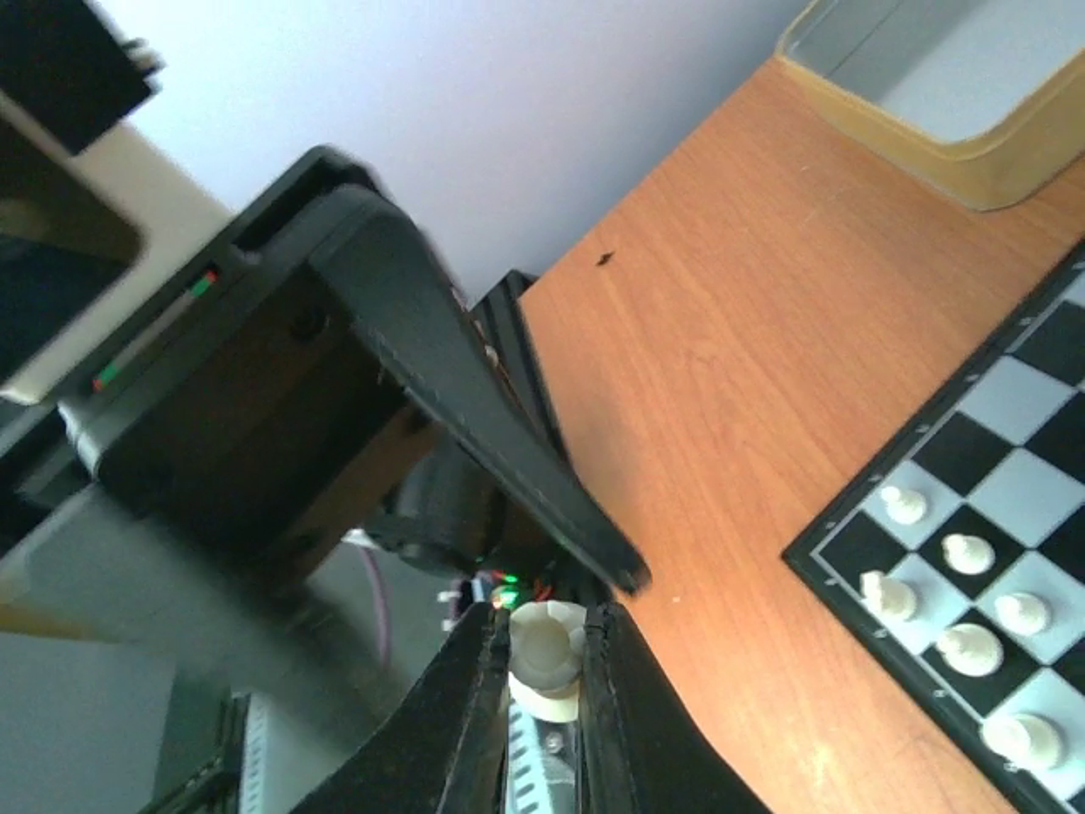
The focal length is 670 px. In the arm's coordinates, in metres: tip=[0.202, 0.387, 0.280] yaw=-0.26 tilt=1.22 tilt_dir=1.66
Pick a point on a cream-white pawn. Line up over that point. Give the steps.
Cream-white pawn: pixel (1026, 738)
Going straight down, the gripper lands at: (560, 632)
Offset right in the picture ≈ 0.007 m
Offset up in the picture ≈ 0.007 m (as if seen from straight overhead; perspective puts the point's pixel below the landing spot)
Picture right, in the arm's axes = (cos(yaw), sin(yaw)) = (cos(-0.26), sin(-0.26)) = (0.966, -0.257)
Picture up, in the arm's axes = (-sin(yaw), cos(yaw)) = (0.257, 0.966)
Move = offset right * picture right + offset up * picture up = 0.007 * (0.966, -0.257) + 0.007 * (0.257, 0.966) = (0.009, 0.005) m
Target = tip + move = (0.202, 0.387) + (0.009, 0.005) = (0.211, 0.392) m
Length of the move = sqrt(0.009^2 + 0.005^2) = 0.010 m
Lined up to begin with (within 0.02 m)? 0.010 < 0.02, so yes
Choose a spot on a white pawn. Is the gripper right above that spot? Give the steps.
White pawn: pixel (906, 507)
Going straight down, the gripper lands at: (560, 632)
Offset right in the picture ≈ -0.007 m (as if seen from straight overhead; perspective puts the point's pixel right of the landing spot)
Offset up in the picture ≈ 0.103 m
Picture right, in the arm's axes = (cos(yaw), sin(yaw)) = (cos(-0.26), sin(-0.26)) = (0.966, -0.257)
Picture up, in the arm's axes = (-sin(yaw), cos(yaw)) = (0.257, 0.966)
Move = offset right * picture right + offset up * picture up = -0.007 * (0.966, -0.257) + 0.103 * (0.257, 0.966) = (0.020, 0.101) m
Target = tip + move = (0.202, 0.387) + (0.020, 0.101) = (0.222, 0.488) m
Length of the move = sqrt(0.020^2 + 0.101^2) = 0.103 m
Lined up (within 0.02 m)? 0.103 >= 0.02, so no
